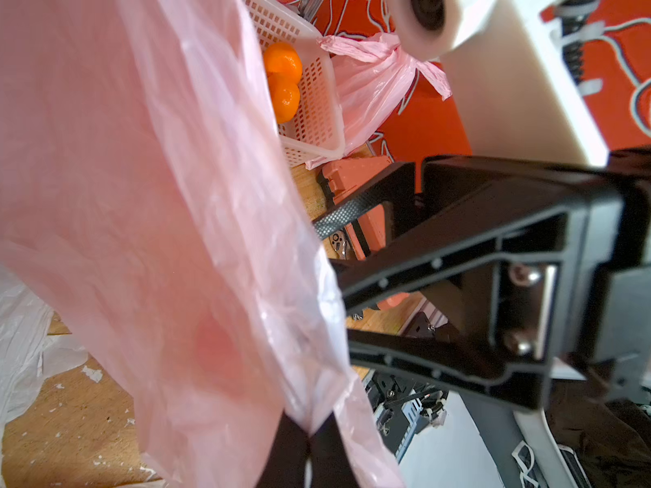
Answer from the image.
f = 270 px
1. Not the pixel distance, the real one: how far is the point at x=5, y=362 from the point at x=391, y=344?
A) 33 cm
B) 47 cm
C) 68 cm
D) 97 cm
A) 33 cm
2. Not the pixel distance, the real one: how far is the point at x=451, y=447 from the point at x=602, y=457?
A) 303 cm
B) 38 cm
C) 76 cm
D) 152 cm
B) 38 cm
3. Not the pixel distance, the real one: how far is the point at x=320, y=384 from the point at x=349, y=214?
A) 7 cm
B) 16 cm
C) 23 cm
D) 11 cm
A) 7 cm
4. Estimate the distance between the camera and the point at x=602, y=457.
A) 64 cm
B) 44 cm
A) 64 cm
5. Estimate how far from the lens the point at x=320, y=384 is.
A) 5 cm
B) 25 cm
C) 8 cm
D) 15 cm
C) 8 cm
